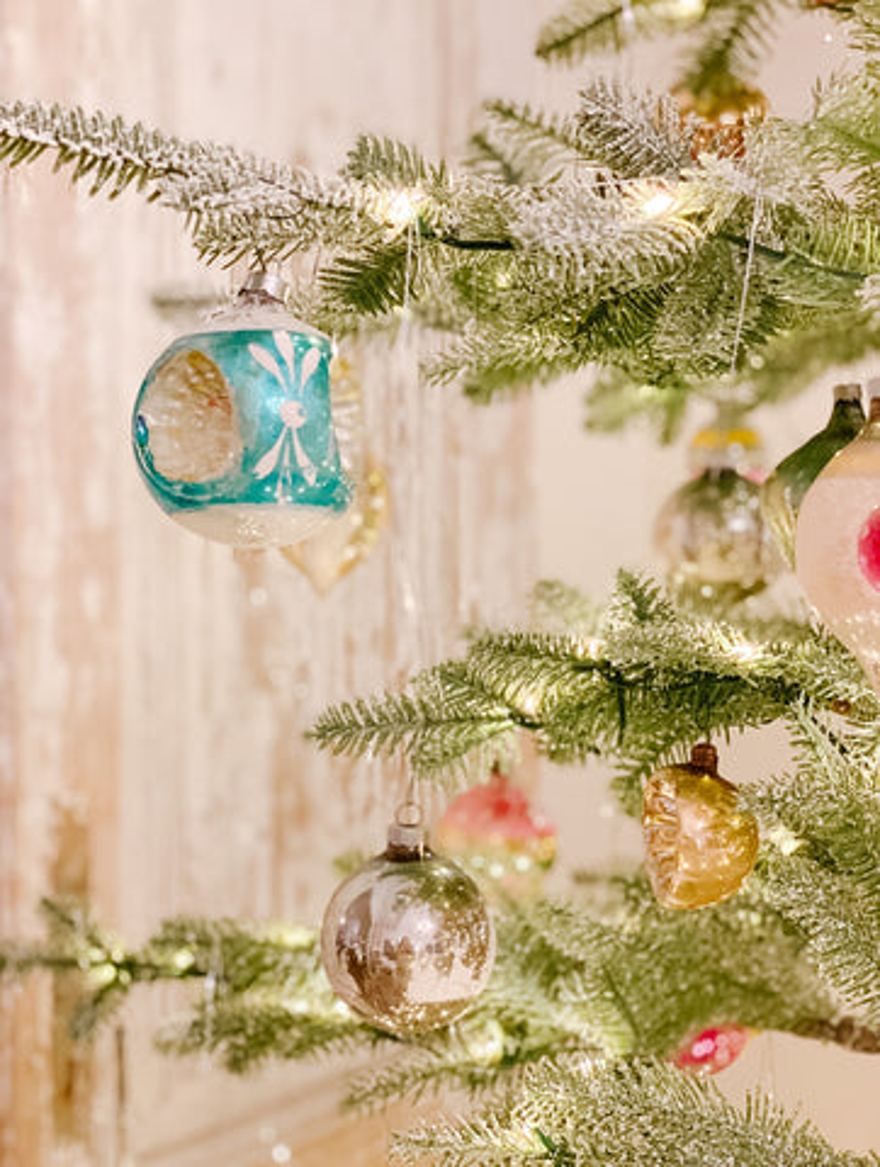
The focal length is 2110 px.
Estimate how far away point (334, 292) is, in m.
0.586
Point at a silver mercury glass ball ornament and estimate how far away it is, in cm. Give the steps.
Position in the image: (407, 937)
Opposite edges: (407, 805), (407, 1036)
Size in pixels = 1036 − 805 = 231 px
Actual size ≈ 6.9 cm
Distance = focal length × actual size ÷ size in pixels = 2110 × 6.9 ÷ 231 = 63.0 cm
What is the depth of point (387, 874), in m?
0.643
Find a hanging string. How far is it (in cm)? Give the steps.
Position in the image: (747, 280)
Opposite edges: (732, 375), (759, 193)
Size in pixels = √((759 − 732)² + (375 − 193)²) = 184 px
Actual size ≈ 4.9 cm
Distance = focal length × actual size ÷ size in pixels = 2110 × 4.9 ÷ 184 = 56.2 cm
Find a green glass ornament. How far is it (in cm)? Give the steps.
Position in the image: (808, 468)
Opposite edges: (771, 533), (856, 385)
Size in pixels = √((856 − 771)² + (533 − 385)²) = 171 px
Actual size ≈ 5.0 cm
Distance = focal length × actual size ÷ size in pixels = 2110 × 5.0 ÷ 171 = 61.7 cm
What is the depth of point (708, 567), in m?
0.844
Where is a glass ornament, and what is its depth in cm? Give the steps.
Position in the image: (244, 426)
Opposite edges: (246, 545), (251, 278)
Size in pixels = √((251 − 246)² + (545 − 278)²) = 267 px
Actual size ≈ 7.1 cm
Distance = focal length × actual size ÷ size in pixels = 2110 × 7.1 ÷ 267 = 56.1 cm
